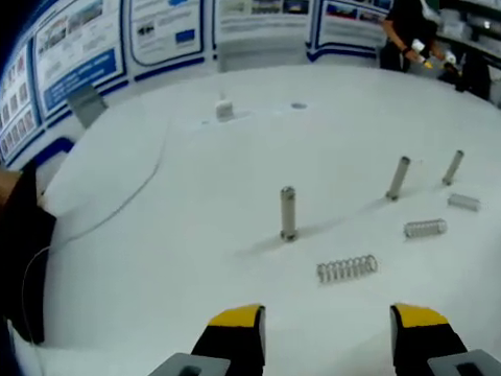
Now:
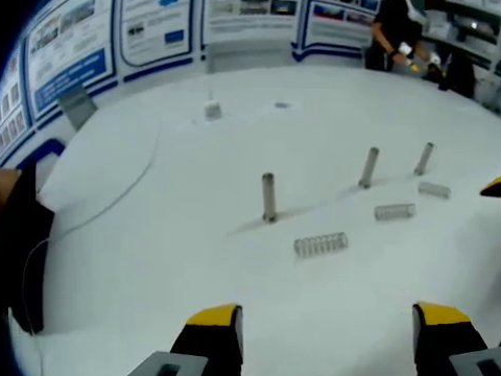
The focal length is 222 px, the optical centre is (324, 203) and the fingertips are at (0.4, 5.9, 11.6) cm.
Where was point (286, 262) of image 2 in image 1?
[310, 288]
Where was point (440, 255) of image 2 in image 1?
[472, 276]
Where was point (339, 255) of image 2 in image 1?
[368, 281]
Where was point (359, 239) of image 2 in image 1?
[389, 262]
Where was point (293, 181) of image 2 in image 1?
[314, 192]
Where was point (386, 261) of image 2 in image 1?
[418, 286]
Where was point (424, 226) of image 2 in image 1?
[455, 244]
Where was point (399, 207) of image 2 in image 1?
[430, 223]
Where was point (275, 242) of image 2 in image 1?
[295, 265]
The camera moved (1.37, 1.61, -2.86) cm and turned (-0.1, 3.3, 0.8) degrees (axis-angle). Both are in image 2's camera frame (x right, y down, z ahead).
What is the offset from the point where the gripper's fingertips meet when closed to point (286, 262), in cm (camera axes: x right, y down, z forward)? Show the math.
Match in image 1: (310, 288)
Lens distortion: too large to triangulate
Estimated depth ~ 20.5 cm
Right of the camera ~ -3.6 cm
Down from the camera ~ 5.7 cm
Offset = (right, down, depth) - fingertips = (-3.6, 5.7, 20.5) - (0.4, 5.9, 11.6) = (-4.0, -0.2, 8.9) cm
If I closed now, would that point be between the fingertips? no
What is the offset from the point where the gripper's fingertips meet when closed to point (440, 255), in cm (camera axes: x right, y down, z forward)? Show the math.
Match in image 1: (472, 276)
Lens distortion: too large to triangulate
Estimated depth ~ 23.1 cm
Right of the camera ~ 13.8 cm
Down from the camera ~ 6.1 cm
Offset = (right, down, depth) - fingertips = (13.8, 6.1, 23.1) - (0.4, 5.9, 11.6) = (13.4, 0.2, 11.5) cm
If I closed now, would that point be between the fingertips? no
